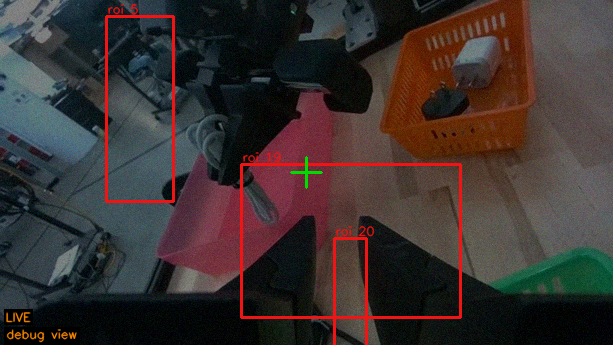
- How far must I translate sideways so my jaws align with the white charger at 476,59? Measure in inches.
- With respect to the gripper tips, the lateral displacement of the white charger at 476,59 is 5.7 inches right.
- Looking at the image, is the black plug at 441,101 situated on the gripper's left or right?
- Measured against the claw, the black plug at 441,101 lies right.
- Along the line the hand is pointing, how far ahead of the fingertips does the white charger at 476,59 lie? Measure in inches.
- The white charger at 476,59 lies ahead of the gripper tips, along the gripper axis, by 8.2 inches.
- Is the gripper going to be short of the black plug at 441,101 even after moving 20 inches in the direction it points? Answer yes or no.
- no
